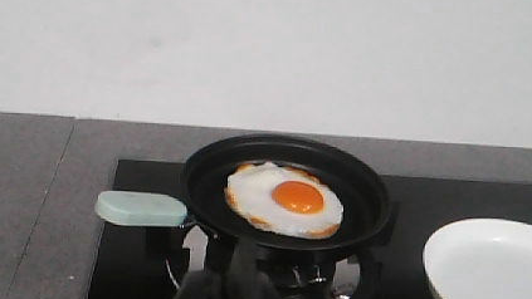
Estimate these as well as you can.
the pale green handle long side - 6.3 cm
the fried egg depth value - 47.7 cm
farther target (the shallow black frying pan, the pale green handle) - The shallow black frying pan
